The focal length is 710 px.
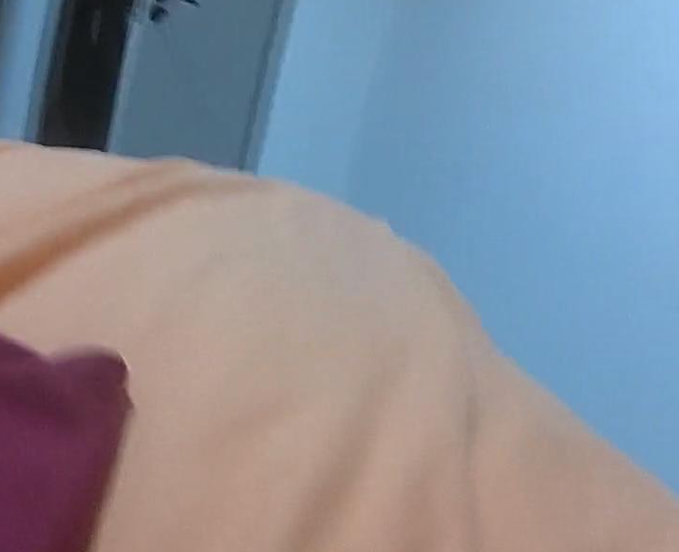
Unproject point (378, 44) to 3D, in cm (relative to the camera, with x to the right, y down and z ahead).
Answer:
(17.9, -98.2, 286.6)

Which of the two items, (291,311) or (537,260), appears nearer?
(291,311)

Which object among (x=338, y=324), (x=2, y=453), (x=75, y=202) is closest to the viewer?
(x=2, y=453)

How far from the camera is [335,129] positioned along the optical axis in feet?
9.623

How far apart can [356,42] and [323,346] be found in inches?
108.78

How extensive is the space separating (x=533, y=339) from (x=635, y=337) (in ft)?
1.153

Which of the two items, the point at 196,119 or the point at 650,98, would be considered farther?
the point at 196,119

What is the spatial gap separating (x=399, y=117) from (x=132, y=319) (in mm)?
2419

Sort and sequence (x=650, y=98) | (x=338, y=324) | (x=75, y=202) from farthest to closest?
(x=650, y=98) → (x=75, y=202) → (x=338, y=324)

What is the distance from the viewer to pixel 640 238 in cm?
149.5

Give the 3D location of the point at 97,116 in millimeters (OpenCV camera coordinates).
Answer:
(-976, -699, 2782)

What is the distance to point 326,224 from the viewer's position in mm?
529

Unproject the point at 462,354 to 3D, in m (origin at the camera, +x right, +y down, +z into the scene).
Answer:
(0.056, 0.035, 0.319)

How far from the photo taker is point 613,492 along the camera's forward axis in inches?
9.56

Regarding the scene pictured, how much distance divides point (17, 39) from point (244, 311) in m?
2.541

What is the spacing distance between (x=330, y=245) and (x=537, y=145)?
1.557 meters

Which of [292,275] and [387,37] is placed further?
[387,37]

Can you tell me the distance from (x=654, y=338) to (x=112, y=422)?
4.717 ft

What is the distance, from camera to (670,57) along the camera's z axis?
1.443m

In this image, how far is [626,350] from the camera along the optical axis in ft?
4.889

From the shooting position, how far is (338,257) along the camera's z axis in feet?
1.418

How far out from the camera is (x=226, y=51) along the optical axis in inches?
97.37

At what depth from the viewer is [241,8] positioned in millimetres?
2458
